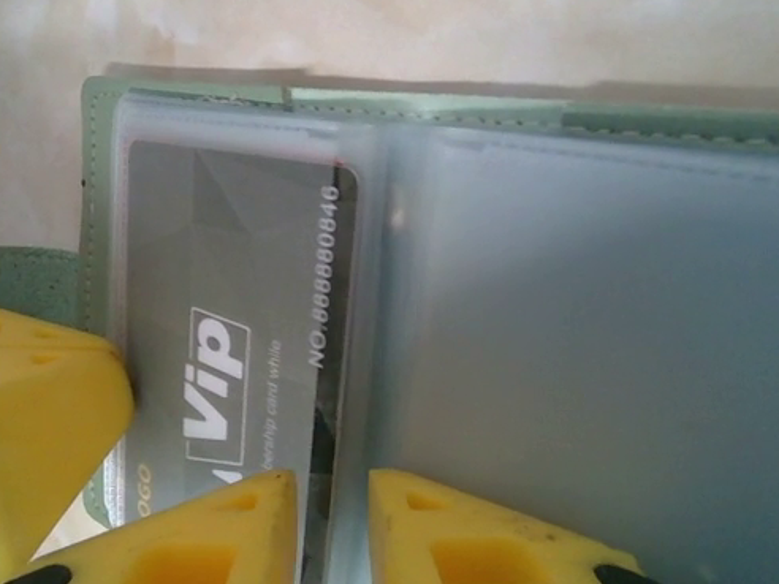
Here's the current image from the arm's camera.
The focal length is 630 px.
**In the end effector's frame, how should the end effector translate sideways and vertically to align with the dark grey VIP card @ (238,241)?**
0.6 inches left, then 1.2 inches up

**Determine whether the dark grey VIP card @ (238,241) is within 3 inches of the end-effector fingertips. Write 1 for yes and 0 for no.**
1

